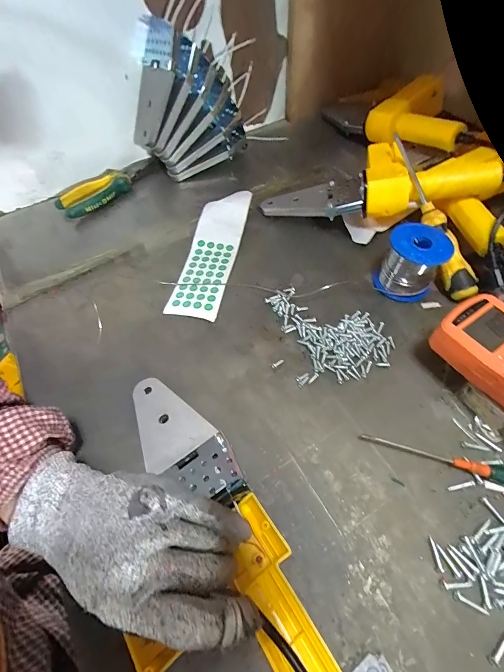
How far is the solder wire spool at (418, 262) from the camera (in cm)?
36.1
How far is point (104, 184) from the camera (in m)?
0.481
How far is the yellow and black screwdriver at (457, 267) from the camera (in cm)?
37.2
